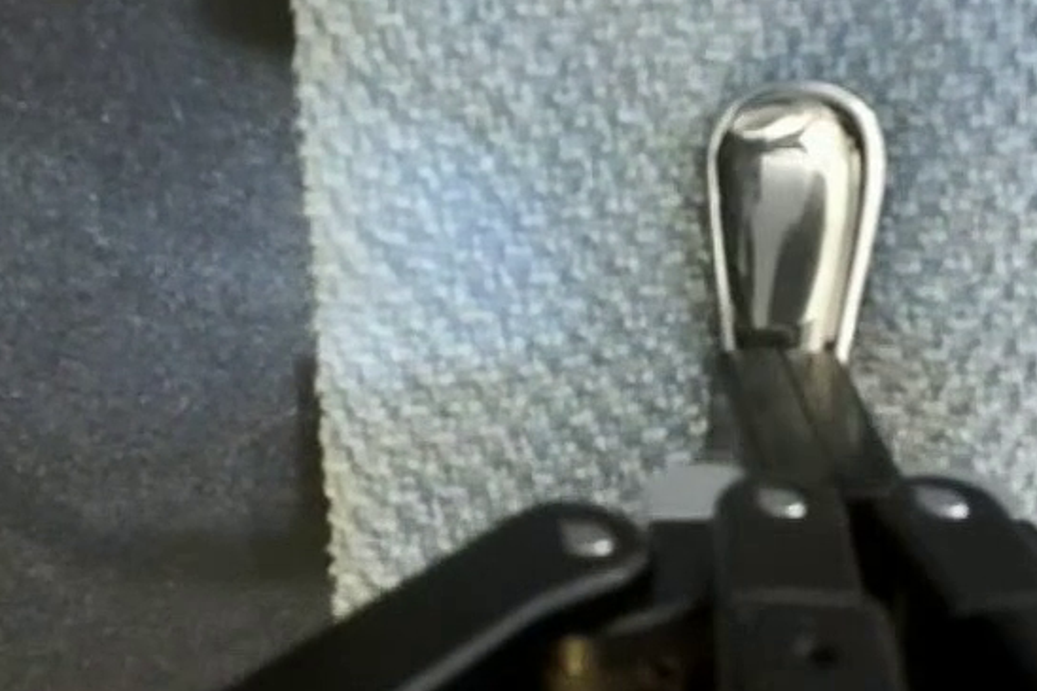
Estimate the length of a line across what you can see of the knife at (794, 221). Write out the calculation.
True span ≈ 2.1 cm
Endpoints: (709, 216), (874, 227)
Apparent span = √((874 − 709)² + (227 − 216)²) = 165 px
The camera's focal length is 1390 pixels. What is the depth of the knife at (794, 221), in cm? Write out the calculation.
Distance = focal length × true span ÷ apparent span = 1390 × 2.1 ÷ 165 = 17.7 cm
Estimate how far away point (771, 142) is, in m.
0.173
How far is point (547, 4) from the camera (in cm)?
17.4
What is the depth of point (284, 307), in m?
0.186
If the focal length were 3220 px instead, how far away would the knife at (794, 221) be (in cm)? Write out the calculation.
Distance = focal length × true span ÷ apparent span = 3220 × 2.1 ÷ 165 = 41.0 cm
